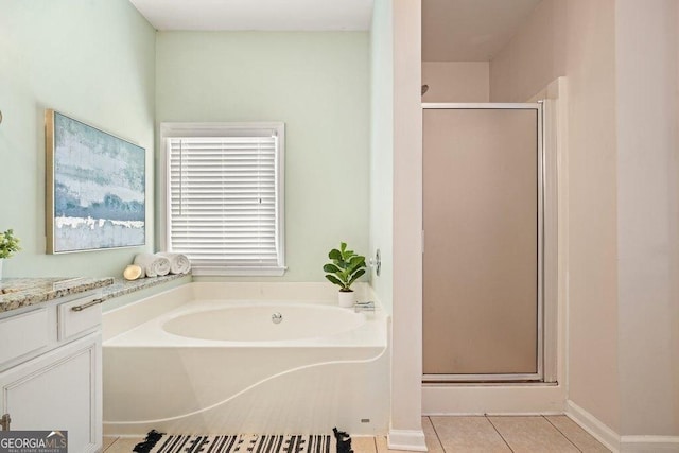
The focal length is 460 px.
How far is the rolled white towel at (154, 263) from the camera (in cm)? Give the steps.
Endpoints: (133, 264), (170, 264)
Physical size ≈ 23.5 cm
Apparent size = 170 - 133 = 37 px
Distance = focal length * physical size / apparent size = 460 * 23.5 / 37 = 292.2 cm
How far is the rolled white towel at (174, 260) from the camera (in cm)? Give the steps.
Endpoints: (155, 253), (187, 256)
Physical size ≈ 22.2 cm
Apparent size = sqrt((187 - 155)^2 + (256 - 253)^2) = 32 px
Distance = focal length * physical size / apparent size = 460 * 22.2 / 32 = 319.1 cm
